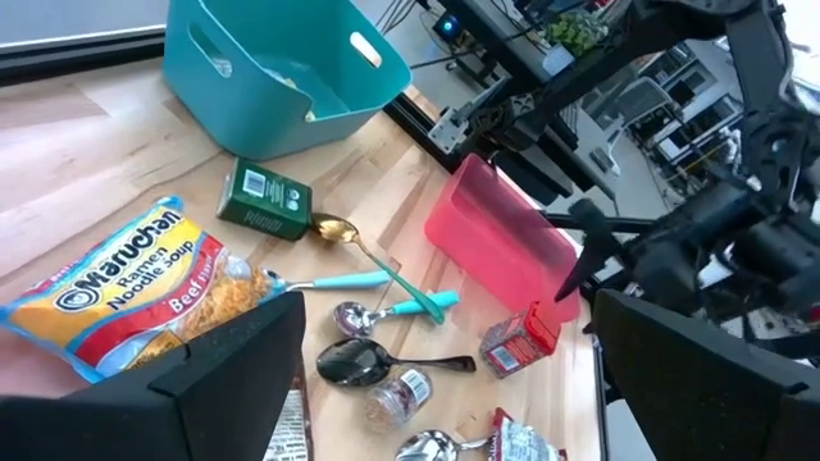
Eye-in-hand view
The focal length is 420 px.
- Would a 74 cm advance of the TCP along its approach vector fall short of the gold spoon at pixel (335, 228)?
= Nope.
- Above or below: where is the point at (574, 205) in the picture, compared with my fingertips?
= Above.
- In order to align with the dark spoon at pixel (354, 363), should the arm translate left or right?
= left
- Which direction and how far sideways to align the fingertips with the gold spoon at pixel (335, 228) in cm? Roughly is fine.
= left by 10
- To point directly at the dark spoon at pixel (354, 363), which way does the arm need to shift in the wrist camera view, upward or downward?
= down
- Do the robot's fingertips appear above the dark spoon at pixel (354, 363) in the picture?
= Yep.
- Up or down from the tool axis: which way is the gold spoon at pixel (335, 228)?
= down
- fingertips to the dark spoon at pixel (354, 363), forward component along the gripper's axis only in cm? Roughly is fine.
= 21
